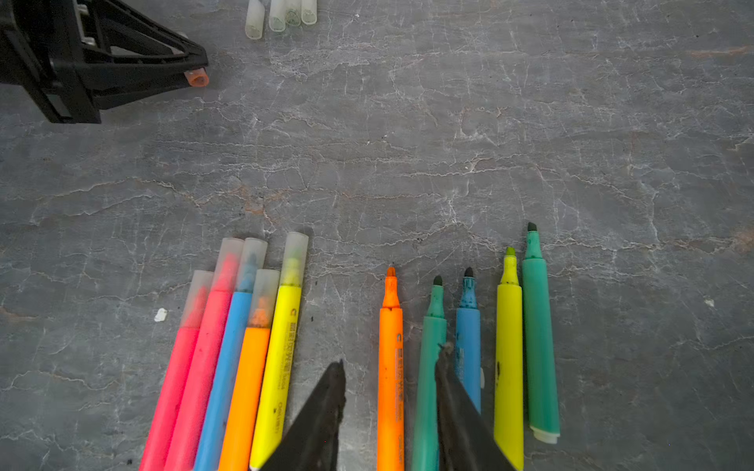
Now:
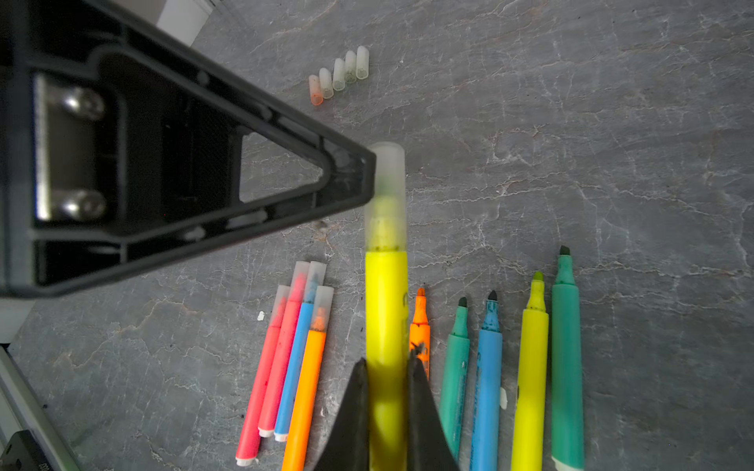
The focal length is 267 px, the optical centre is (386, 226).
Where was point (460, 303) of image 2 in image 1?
[435, 282]
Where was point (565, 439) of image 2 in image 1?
[543, 407]
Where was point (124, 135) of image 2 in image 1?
moved
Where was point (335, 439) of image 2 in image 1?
on the gripper
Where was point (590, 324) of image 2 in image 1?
[553, 295]
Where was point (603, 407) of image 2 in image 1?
[567, 371]
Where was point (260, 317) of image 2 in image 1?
[160, 316]
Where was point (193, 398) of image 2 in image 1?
[25, 455]
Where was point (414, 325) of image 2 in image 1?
[385, 309]
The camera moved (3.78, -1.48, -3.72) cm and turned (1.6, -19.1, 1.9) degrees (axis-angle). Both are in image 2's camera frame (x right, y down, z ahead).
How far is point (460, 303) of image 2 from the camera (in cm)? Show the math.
Same point in image 1: (435, 282)
Lens distortion: small
With the camera's turn undone = (435, 282) rotated by (-1.6, 19.1, -1.9) degrees = (540, 294)
Shift in x = 540 - 460 = 80 px
Pixels from centre = 540 - 386 = 154 px
Depth = (focal length * move right - pixels from centre * move ahead) / shift = (267 * 3.78 - 154 * (-3.72)) / 80 = (1009.26 - (-572.88)) / 80 = 1582.14 / 80 = 19.8 cm
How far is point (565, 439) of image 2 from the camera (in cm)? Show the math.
Same point in image 1: (543, 407)
Lens distortion: small, but non-square pixels can throw off triangulation
Depth: about 14.7 cm
